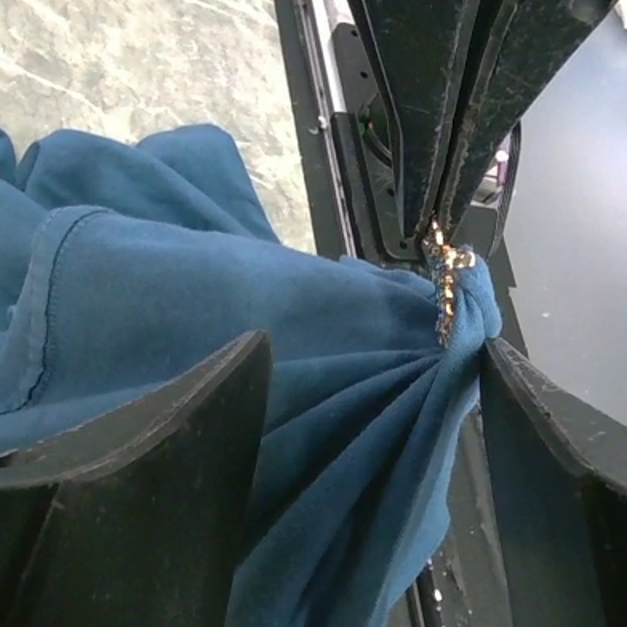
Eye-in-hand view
To slide the blue cloth at <64, 279> to the horizontal centre of the photo, which way should it move, right or left?
right
If the hand sits mid-frame, which side of it, left or right, has more room to spare because of the brooch at <443, 259>?
left
